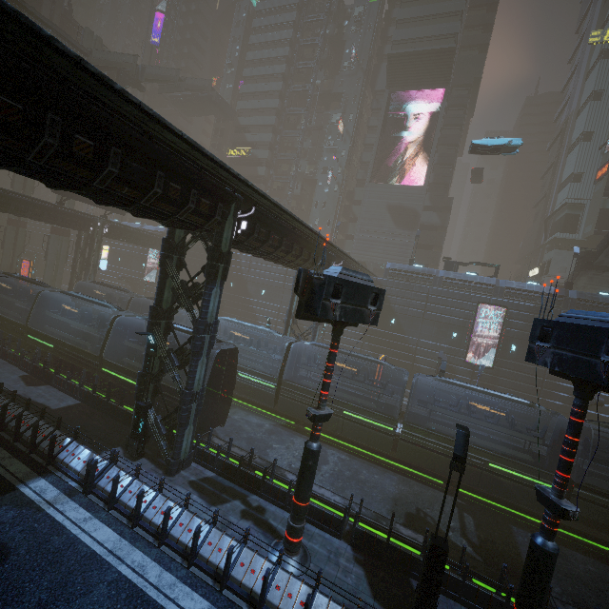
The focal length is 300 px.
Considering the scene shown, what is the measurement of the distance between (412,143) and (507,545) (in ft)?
226

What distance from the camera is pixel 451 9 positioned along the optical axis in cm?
4181

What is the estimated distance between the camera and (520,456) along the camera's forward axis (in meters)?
16.1

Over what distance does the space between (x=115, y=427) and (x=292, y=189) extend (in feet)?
155

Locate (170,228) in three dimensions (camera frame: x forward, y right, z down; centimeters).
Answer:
(1320, -579, -328)

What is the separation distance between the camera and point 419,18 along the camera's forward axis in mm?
43625

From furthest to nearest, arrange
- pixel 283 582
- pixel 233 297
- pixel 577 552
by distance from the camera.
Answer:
pixel 233 297
pixel 577 552
pixel 283 582

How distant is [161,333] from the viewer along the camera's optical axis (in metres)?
13.4

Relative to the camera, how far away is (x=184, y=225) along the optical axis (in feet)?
37.4

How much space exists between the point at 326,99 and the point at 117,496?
207 ft

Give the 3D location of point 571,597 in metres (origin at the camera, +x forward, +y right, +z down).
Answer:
(12.17, 10.67, 11.70)

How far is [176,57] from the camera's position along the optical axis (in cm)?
6744

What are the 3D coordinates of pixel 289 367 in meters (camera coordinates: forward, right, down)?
(21.88, -1.06, 4.55)

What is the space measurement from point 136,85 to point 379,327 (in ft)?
147

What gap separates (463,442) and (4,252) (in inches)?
2434

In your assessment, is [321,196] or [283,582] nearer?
[283,582]

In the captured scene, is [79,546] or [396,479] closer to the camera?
[79,546]

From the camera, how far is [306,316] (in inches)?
367

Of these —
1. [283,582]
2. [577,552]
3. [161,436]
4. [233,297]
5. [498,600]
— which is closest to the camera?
[283,582]

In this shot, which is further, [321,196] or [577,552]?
[321,196]

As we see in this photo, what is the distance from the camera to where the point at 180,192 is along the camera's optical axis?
9.60 metres

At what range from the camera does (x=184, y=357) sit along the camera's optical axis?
13594mm

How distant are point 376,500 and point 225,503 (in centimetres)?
815
